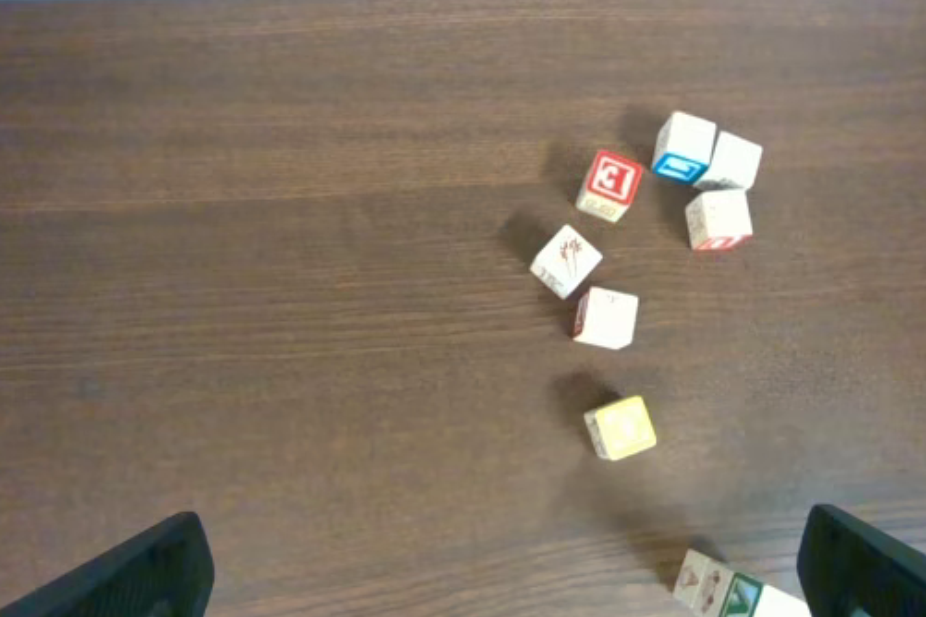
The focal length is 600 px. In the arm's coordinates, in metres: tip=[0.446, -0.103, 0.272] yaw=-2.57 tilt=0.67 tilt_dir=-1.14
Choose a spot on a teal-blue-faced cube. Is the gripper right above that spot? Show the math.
Teal-blue-faced cube: at (682, 154)
Spot straight below the gripper: (456, 475)
Error right in the image ≈ 0.140 m
Error up in the image ≈ 0.206 m
Image right, in the arm's axes = (cos(yaw), sin(yaw)) = (cos(-2.57), sin(-2.57)) = (-0.841, -0.541)
Image up, in the arm's axes = (-sin(yaw), cos(yaw)) = (0.541, -0.841)
Move = error right * image right + error up * image up = 0.140 * (-0.841, -0.541) + 0.206 * (0.541, -0.841) = (-0.006, -0.249) m
Goal = tip + move = (0.446, -0.103) + (-0.006, -0.249) = (0.440, -0.352) m
Distance to move = sqrt((-0.006)^2 + (-0.249)^2) = 0.249 m
Lined up (within 0.02 m)? 0.249 >= 0.02, so no
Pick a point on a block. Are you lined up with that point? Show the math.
Block: at (605, 326)
Spot straight below the gripper: (456, 475)
Error right in the image ≈ 0.086 m
Error up in the image ≈ 0.091 m
Image right, in the arm's axes = (cos(yaw), sin(yaw)) = (cos(-2.57), sin(-2.57)) = (-0.841, -0.541)
Image up, in the arm's axes = (-sin(yaw), cos(yaw)) = (0.541, -0.841)
Move = error right * image right + error up * image up = 0.086 * (-0.841, -0.541) + 0.091 * (0.541, -0.841) = (-0.023, -0.123) m
Goal = tip + move = (0.446, -0.103) + (-0.023, -0.123) = (0.423, -0.226) m
Distance to move = sqrt((-0.023)^2 + (-0.123)^2) = 0.125 m
Lined up (within 0.02 m)? 0.125 >= 0.02, so no
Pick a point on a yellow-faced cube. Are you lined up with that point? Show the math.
Yellow-faced cube: at (616, 422)
Spot straight below the gripper: (456, 475)
Error right in the image ≈ 0.093 m
Error up in the image ≈ 0.033 m
Image right, in the arm's axes = (cos(yaw), sin(yaw)) = (cos(-2.57), sin(-2.57)) = (-0.841, -0.541)
Image up, in the arm's axes = (-sin(yaw), cos(yaw)) = (0.541, -0.841)
Move = error right * image right + error up * image up = 0.093 * (-0.841, -0.541) + 0.033 * (0.541, -0.841) = (-0.060, -0.078) m
Goal = tip + move = (0.446, -0.103) + (-0.060, -0.078) = (0.386, -0.181) m
Distance to move = sqrt((-0.060)^2 + (-0.078)^2) = 0.098 m
Lined up (within 0.02 m)? 0.098 >= 0.02, so no
